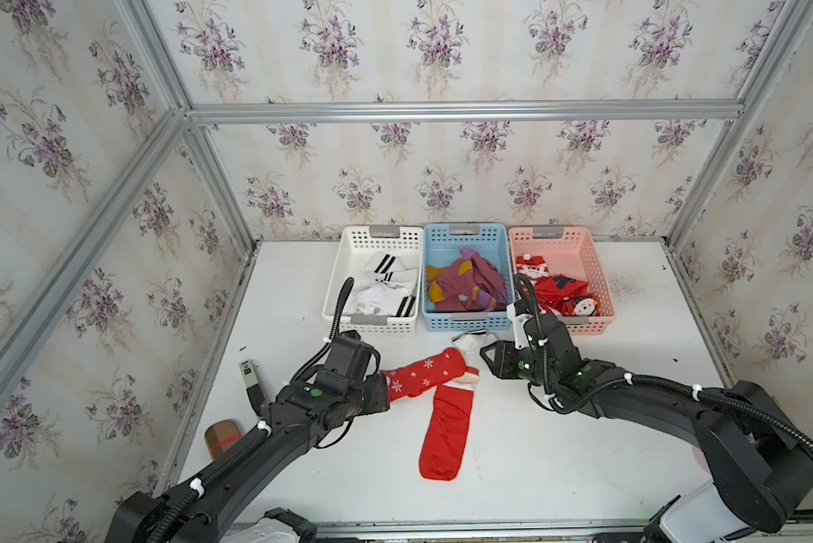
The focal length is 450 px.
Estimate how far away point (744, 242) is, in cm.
100.6
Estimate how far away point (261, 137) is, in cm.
101.6
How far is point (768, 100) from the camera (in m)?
0.923
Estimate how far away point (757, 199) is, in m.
0.962
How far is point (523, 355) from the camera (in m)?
0.781
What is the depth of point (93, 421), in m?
0.727
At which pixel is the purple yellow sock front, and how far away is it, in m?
(440, 291), 1.077 m
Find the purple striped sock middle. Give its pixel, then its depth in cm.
(472, 284), 102.8 cm
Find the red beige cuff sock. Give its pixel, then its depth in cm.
(468, 380), 95.3 cm
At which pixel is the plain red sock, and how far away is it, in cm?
(445, 442), 86.7 cm
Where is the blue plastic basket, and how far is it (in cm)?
(465, 265), 105.1 cm
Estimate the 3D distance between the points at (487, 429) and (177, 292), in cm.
71.1
